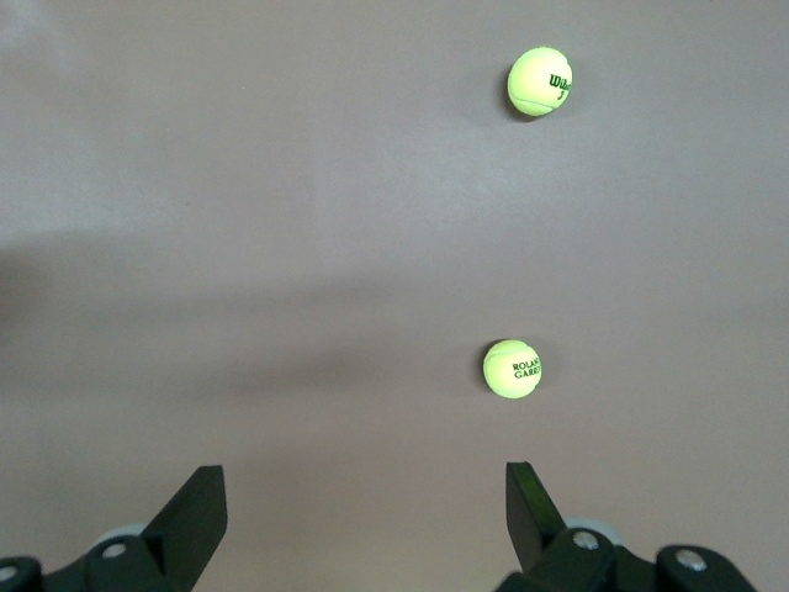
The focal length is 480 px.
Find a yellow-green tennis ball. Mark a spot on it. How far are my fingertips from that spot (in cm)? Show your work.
Where the fingertips would meet: at (366, 471), depth: about 16.4 cm
Yellow-green tennis ball: at (540, 74), depth: about 48.6 cm
Forward = object depth - fingertip depth = 48.6 - 16.4 = 32.2 cm
Right of the fingertips: about 15.8 cm
Down from the fingertips: about -28.9 cm
Straight-line distance = sqrt(forward^2 + right^2 + down^2) = sqrt(32.2^2 + 15.8^2 + (-28.9)^2) = 46.1 cm
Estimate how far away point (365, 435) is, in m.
0.62
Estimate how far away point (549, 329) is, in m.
0.59
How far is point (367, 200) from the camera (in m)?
0.57
